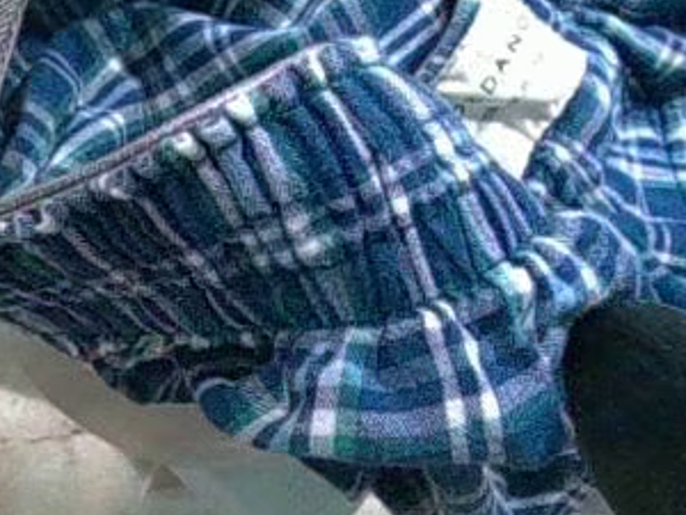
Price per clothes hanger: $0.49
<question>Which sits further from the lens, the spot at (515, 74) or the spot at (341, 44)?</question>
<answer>the spot at (515, 74)</answer>
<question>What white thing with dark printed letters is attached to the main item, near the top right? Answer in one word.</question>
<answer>Label</answer>
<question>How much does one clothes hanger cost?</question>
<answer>One clothes hanger costs $0.49.</answer>
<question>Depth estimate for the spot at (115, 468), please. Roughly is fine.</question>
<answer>around 72 cm</answer>
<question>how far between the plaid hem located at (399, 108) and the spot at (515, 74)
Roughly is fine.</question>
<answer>around 8 cm</answer>
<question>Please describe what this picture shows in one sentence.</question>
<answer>It is a close-up of a crumpled blue, white and green plaid garment with a gathered band and a white label, with a dark rounded object at the right edge.</answer>
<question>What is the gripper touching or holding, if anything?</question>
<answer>Blue plaid fabric</answer>
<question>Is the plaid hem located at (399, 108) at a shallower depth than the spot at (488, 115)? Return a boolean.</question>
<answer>true</answer>
